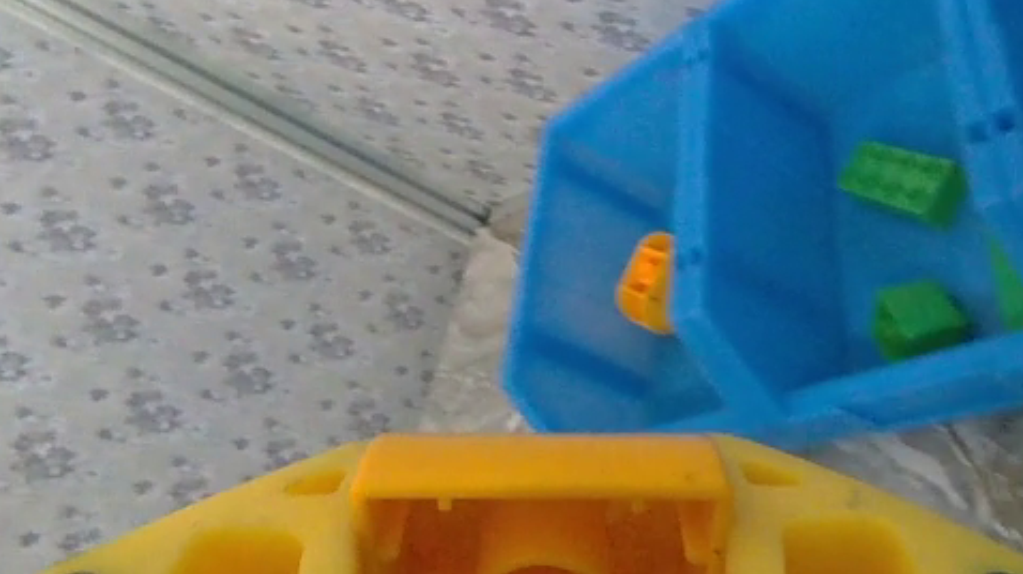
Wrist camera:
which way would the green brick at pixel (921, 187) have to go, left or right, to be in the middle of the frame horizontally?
left

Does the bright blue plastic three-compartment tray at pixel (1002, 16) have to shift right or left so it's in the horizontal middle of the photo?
left

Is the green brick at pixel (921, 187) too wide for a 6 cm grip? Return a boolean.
false

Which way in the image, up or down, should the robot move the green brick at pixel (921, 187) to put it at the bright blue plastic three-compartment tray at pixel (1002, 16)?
up

